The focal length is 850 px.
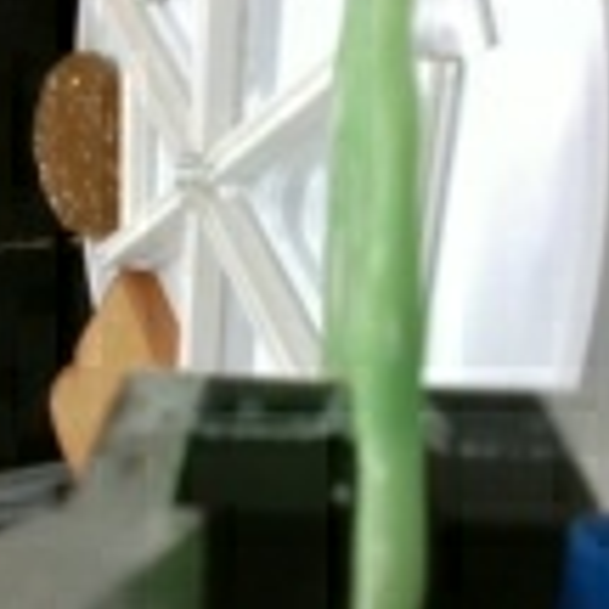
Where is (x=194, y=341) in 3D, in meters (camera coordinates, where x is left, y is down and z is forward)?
(0.033, 0.011, 0.254)

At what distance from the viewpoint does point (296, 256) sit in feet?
0.74

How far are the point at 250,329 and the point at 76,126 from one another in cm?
13.9

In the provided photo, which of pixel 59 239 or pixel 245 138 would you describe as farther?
pixel 59 239

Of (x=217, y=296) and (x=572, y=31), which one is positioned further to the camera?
(x=217, y=296)

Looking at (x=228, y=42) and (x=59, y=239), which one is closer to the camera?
(x=228, y=42)

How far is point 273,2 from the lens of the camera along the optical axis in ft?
0.75

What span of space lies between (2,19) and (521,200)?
0.57 meters

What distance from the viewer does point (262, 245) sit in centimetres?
22.7

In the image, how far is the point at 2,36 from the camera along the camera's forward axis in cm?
63.5

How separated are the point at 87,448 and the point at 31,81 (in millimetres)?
407

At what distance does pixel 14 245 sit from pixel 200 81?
0.51 metres

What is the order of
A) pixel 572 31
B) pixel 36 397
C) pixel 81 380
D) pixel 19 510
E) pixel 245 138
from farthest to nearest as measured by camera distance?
pixel 36 397 → pixel 19 510 → pixel 81 380 → pixel 245 138 → pixel 572 31

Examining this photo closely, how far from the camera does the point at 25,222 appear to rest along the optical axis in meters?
0.69

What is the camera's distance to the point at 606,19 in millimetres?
129

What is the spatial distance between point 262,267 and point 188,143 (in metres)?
0.05

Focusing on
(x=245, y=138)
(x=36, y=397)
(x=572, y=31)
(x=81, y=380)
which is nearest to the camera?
(x=572, y=31)

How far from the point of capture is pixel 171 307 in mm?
309

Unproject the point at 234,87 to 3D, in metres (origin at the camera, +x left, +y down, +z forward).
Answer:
(0.019, -0.058, 0.232)

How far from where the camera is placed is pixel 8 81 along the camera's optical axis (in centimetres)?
64.8

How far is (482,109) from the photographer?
0.546ft

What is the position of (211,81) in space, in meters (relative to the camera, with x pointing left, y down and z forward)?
(0.025, -0.059, 0.230)
